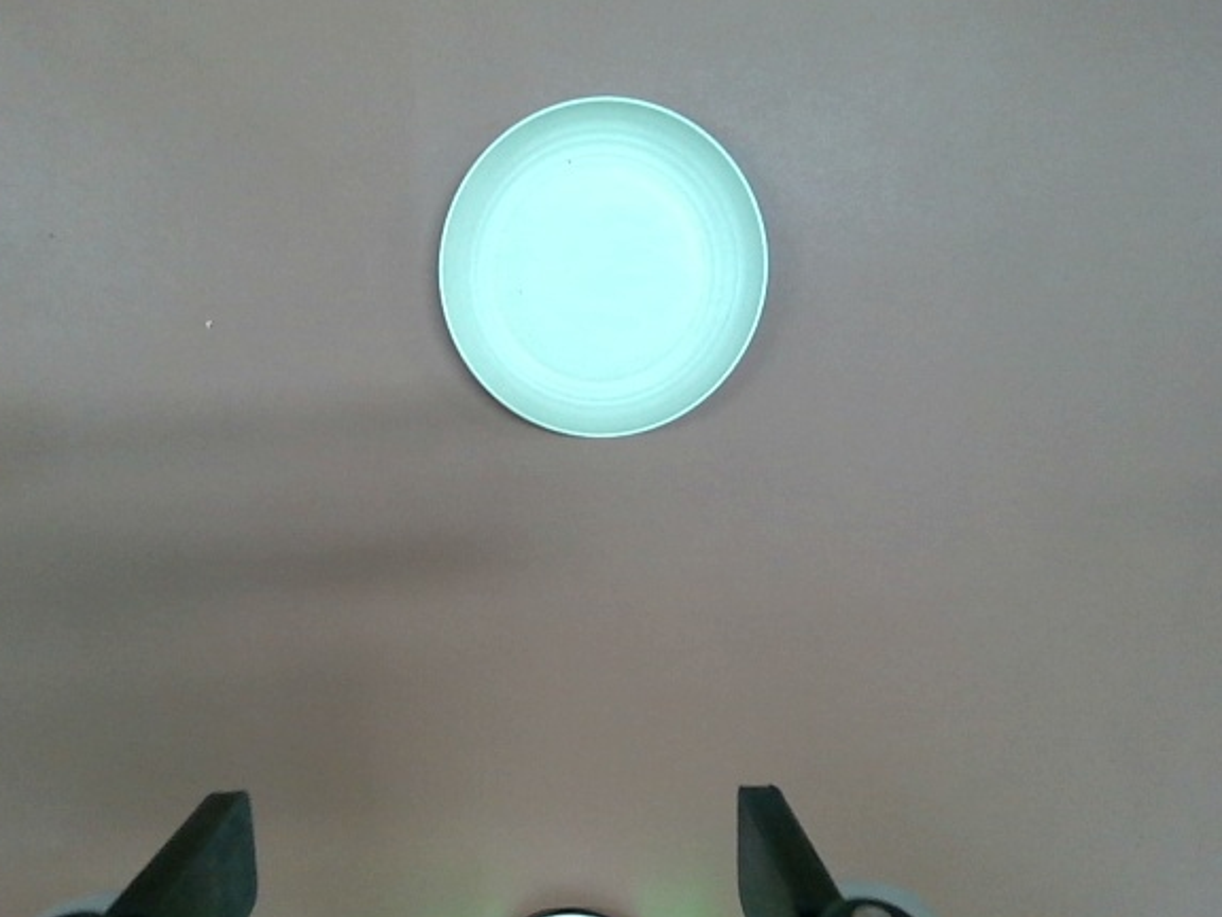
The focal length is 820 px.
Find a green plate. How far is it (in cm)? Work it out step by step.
Pixel: (601, 266)
Edges: (603, 96), (603, 438)
Apparent size = 438 - 96 = 342 px
Real size ~ 22.9 cm
Distance = focal length * real size / apparent size = 820 * 22.9 / 342 = 54.9 cm
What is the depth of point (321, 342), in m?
0.598
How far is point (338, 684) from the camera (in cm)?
67.0
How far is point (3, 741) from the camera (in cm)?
68.4
